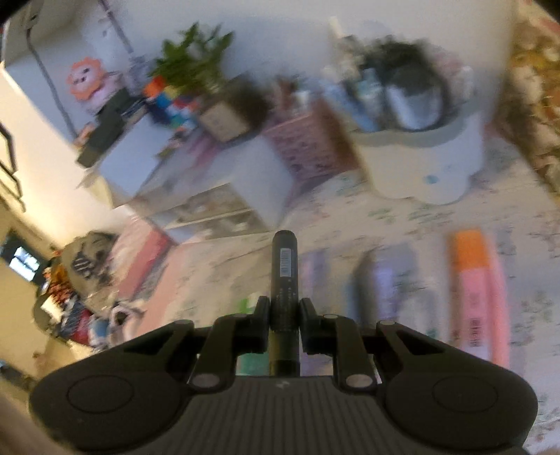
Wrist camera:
<question>Find which of the spot at x=288, y=156 and the spot at x=440, y=220 lies farther from the camera.</question>
<answer>The spot at x=288, y=156.</answer>
<question>Could you figure out which of the spot at x=399, y=202 and the spot at x=239, y=67 is farther away?</question>
<answer>The spot at x=239, y=67.</answer>
<question>How far is the spot at x=217, y=254 from me, looking through this camera?</question>
<answer>Approximately 0.374 metres.</answer>
<question>From where this photo was taken, how far away is the spot at x=437, y=201?</question>
<answer>Approximately 0.220 metres.</answer>
<question>Please tell me the depth of the spot at x=409, y=272 as seen from the camera.</question>
<answer>Approximately 0.209 metres.</answer>
<question>How far would I have to move to get from the spot at x=437, y=201 to the spot at x=239, y=67 in a straight line?</question>
<answer>Approximately 0.300 metres.</answer>
<question>If I drew a straight line from the spot at x=399, y=202 to the spot at x=409, y=272, how long would it be?</question>
<answer>Approximately 0.085 metres.</answer>
